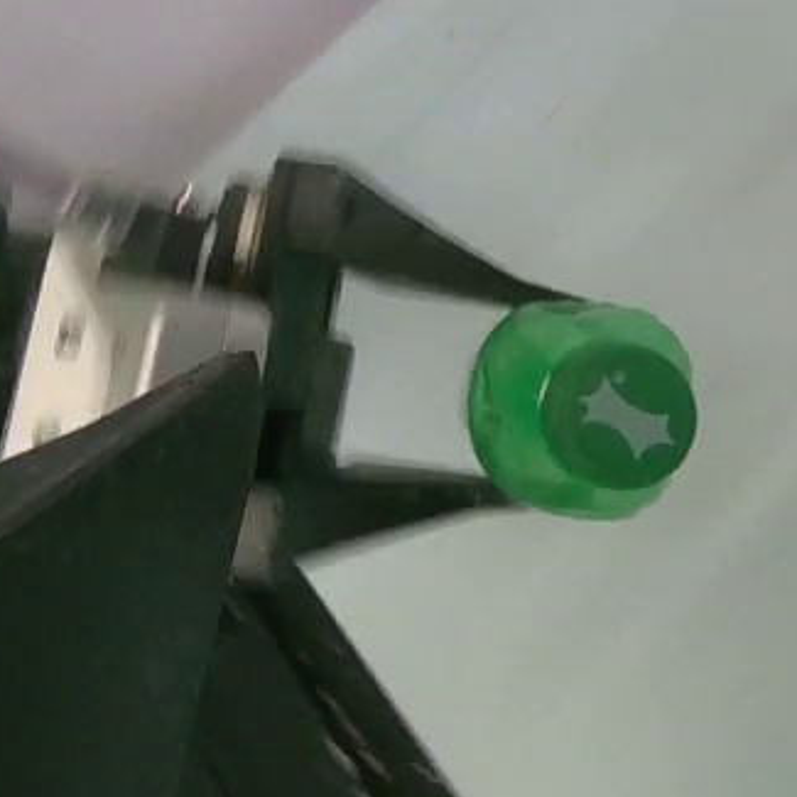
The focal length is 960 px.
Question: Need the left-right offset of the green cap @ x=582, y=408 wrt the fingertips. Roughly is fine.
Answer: 0.01 meters to the right.

